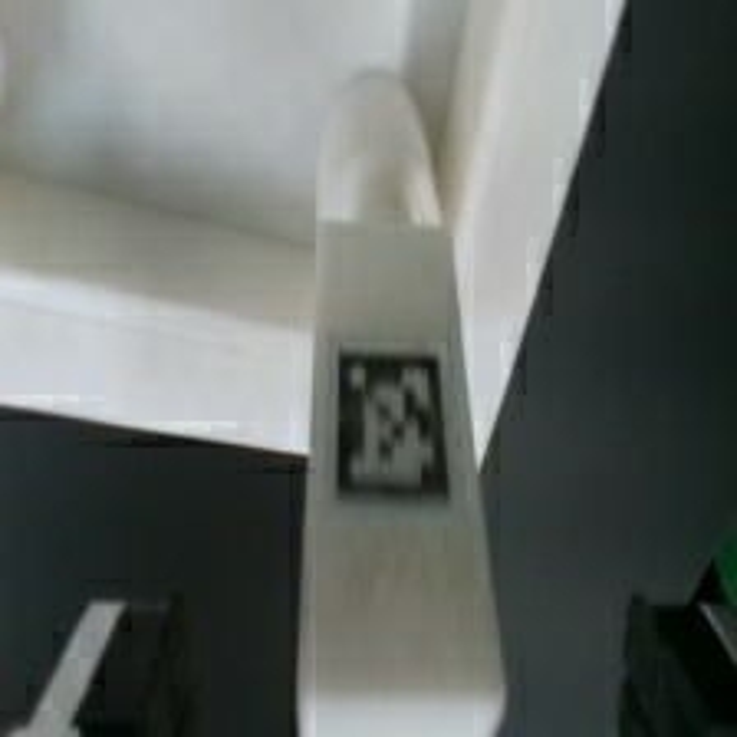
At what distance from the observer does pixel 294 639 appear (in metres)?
0.24

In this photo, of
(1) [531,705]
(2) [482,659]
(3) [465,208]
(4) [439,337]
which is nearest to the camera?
(2) [482,659]

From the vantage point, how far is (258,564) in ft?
0.72

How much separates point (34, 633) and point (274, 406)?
0.482 ft

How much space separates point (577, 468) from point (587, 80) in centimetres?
11.8

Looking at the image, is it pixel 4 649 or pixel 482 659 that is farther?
pixel 4 649

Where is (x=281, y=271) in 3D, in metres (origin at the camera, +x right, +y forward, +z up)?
(-0.027, 0.154, 0.015)

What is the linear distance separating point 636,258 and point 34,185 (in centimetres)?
19.0

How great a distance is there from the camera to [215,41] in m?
0.14

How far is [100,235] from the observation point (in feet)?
0.47

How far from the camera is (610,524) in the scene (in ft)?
0.77

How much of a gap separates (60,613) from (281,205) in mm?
148

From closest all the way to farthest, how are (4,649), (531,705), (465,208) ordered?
(465,208) < (4,649) < (531,705)

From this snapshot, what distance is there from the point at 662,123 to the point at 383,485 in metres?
0.13

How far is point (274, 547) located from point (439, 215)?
121 millimetres

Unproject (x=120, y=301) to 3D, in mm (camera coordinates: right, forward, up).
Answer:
(-66, 135, 9)

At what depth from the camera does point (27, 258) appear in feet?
0.43

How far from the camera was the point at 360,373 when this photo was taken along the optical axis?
0.10 meters

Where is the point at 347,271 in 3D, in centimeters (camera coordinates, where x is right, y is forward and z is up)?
(-0.6, 11.1, 1.1)

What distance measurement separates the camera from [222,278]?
14.6 cm

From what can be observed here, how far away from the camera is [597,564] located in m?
0.24

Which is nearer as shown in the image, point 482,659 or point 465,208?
point 482,659

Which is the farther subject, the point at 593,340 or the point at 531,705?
the point at 531,705
